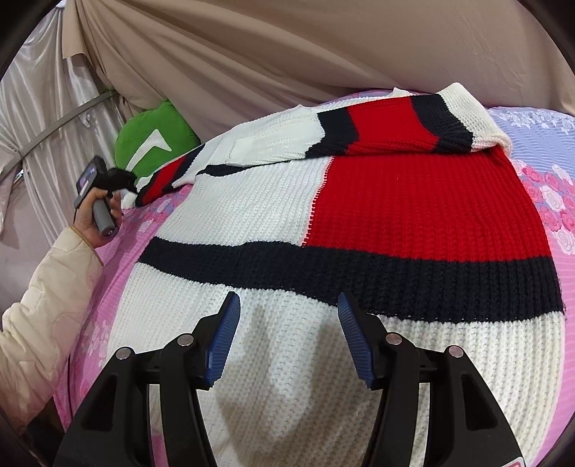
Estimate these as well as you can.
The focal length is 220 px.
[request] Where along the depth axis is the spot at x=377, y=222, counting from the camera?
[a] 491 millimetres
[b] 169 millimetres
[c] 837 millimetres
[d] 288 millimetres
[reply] b
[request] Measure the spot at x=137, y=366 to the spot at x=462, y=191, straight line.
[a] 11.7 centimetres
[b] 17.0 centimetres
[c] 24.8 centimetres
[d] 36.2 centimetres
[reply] c
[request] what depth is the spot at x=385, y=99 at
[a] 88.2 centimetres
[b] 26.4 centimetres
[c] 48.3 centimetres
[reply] b
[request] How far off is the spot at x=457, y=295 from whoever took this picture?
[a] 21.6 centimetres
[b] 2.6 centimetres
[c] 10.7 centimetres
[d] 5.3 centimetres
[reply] c
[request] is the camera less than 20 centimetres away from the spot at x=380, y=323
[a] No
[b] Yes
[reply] b
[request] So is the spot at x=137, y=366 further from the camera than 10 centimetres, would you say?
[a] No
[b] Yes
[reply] a
